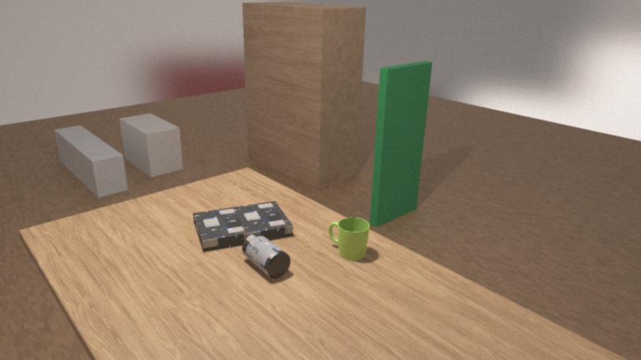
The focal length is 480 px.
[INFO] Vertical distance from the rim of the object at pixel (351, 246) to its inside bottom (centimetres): 8 cm
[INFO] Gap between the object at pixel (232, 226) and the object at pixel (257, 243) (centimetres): 5 cm
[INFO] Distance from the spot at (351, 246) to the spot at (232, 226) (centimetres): 33 cm
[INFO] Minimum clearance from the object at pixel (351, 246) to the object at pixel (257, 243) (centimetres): 14 cm
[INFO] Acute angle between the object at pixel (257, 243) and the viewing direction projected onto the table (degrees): 40°
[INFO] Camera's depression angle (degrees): 23°
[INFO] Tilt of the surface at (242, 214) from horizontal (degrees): 0°
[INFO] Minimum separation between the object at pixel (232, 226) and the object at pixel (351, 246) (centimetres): 10 cm
